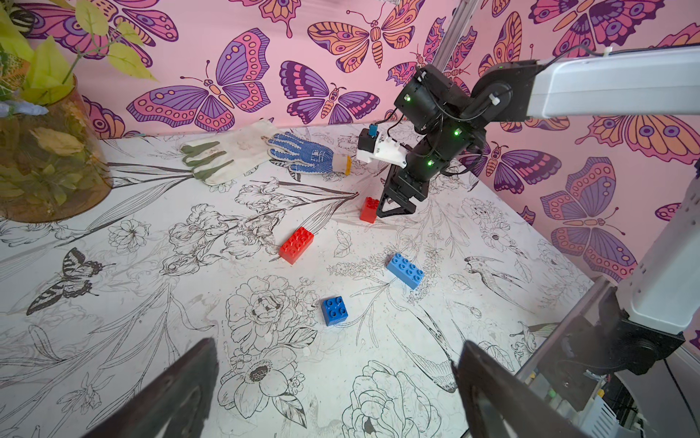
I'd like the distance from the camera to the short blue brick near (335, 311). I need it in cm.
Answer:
The camera is 37.9 centimeters from the short blue brick near (335, 311).
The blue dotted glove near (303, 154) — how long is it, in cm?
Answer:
21.1 centimeters, roughly.
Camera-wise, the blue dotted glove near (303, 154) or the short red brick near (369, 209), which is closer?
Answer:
The short red brick, it seems.
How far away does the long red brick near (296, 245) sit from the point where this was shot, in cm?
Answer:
Roughly 43.4 centimeters from the viewpoint.
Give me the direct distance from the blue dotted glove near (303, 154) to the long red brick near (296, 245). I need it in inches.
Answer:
Somewhere around 11.0 inches.
